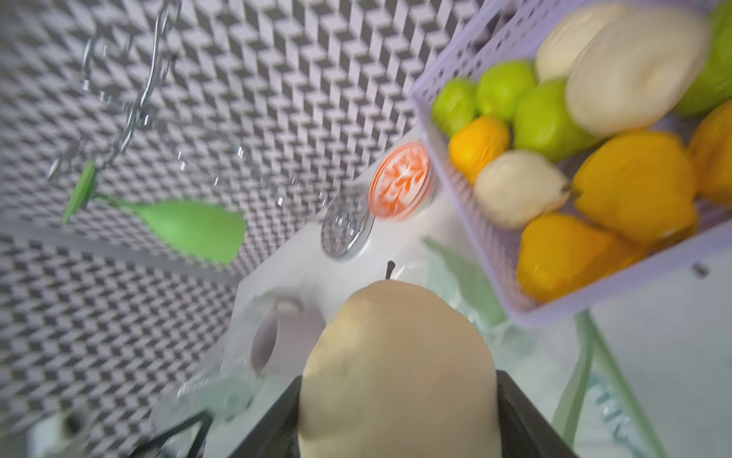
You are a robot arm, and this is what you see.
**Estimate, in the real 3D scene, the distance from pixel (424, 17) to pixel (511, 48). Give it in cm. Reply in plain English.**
The vector from pixel (424, 17) to pixel (511, 48) has a length of 13 cm.

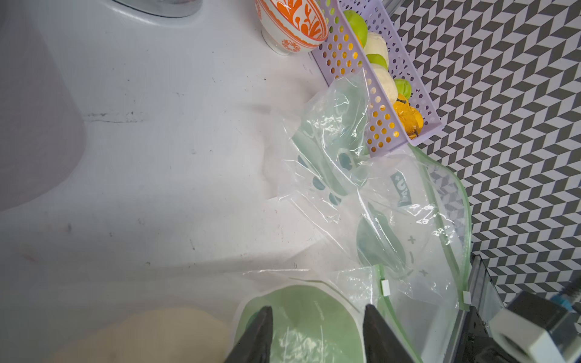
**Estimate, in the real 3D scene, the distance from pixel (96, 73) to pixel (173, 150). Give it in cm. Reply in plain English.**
The vector from pixel (96, 73) to pixel (173, 150) has a length of 7 cm.

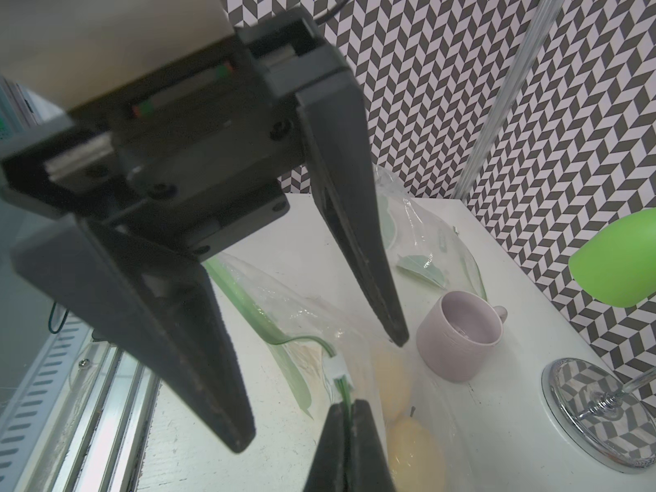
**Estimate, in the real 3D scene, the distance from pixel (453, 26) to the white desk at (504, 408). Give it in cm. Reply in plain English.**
The vector from pixel (453, 26) to the white desk at (504, 408) has a length of 69 cm.

